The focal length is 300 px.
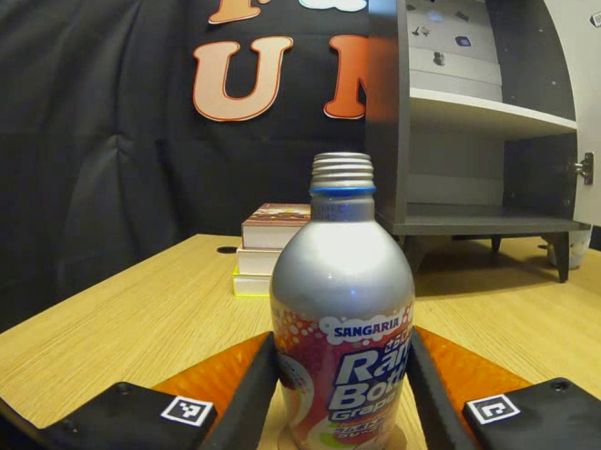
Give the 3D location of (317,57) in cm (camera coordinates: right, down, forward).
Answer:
(3.2, -53.4, 69.5)

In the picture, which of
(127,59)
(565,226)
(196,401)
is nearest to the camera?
(196,401)

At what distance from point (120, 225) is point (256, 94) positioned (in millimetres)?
607

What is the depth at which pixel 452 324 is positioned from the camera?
12.83 inches

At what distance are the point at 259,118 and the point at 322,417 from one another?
2.594 ft

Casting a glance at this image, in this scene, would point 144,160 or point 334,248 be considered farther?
point 144,160

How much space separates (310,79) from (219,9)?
0.472 m

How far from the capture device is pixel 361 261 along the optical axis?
10.0cm

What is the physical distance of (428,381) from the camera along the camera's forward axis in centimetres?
8.9

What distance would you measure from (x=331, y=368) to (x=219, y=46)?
0.950 metres

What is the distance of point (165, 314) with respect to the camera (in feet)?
1.140

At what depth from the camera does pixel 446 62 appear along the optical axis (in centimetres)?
54.1

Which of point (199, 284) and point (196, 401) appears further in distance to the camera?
point (199, 284)

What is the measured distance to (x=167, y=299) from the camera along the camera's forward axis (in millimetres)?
391

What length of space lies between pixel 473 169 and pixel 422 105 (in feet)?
1.070

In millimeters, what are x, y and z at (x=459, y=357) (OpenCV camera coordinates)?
(65, 68, 100)

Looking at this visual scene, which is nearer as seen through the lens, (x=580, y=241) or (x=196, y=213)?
(x=580, y=241)

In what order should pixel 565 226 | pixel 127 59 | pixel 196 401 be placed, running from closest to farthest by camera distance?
pixel 196 401 → pixel 565 226 → pixel 127 59

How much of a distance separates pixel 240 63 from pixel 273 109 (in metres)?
0.206

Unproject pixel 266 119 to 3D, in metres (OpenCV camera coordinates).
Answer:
(-0.102, -0.328, 0.754)

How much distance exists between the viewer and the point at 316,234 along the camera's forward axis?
108 millimetres

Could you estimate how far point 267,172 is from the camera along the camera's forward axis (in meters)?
0.793

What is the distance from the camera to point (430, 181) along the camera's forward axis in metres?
0.603
